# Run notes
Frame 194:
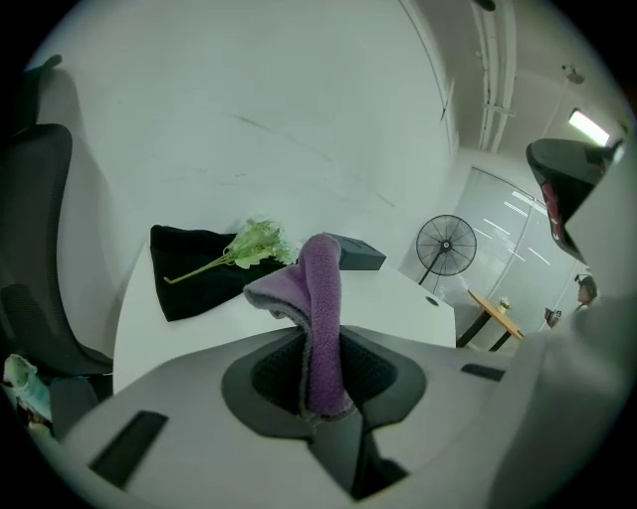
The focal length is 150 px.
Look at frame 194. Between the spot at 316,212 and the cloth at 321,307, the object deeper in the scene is the spot at 316,212.
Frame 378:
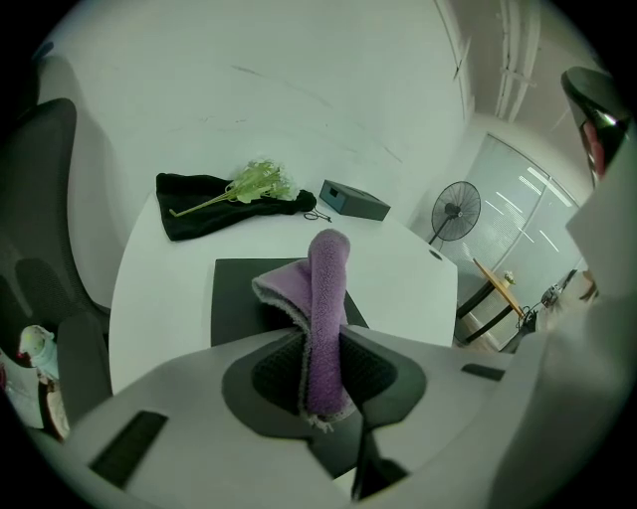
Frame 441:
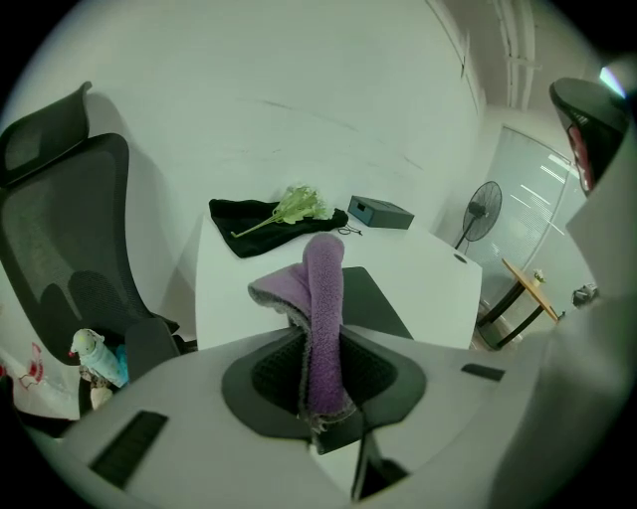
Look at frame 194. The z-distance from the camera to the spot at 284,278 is 11.6 centimetres.
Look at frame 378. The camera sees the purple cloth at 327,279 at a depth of 10.9 centimetres.
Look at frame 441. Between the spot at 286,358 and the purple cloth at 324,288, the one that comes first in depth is the spot at 286,358.
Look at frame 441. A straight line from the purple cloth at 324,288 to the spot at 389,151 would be 78.1 centimetres long.
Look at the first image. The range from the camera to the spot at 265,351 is 6.9 centimetres.
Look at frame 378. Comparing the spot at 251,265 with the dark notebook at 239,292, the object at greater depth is the spot at 251,265.
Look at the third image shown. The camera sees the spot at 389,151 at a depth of 59.0 centimetres.
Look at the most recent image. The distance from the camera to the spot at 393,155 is 61.6 centimetres.
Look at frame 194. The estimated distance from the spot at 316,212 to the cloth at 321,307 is 48.1 centimetres.
